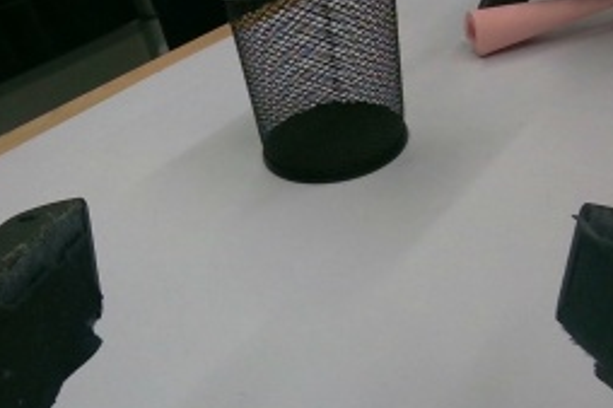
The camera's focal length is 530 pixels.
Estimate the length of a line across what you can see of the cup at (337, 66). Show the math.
Actual size: about 7.9 cm
Edges: (246, 72), (400, 62)
Size in pixels = sqrt((400 - 246)^2 + (72 - 62)^2) = 154 px
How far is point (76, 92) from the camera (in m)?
1.726
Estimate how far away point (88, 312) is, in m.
0.094
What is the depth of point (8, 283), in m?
0.073
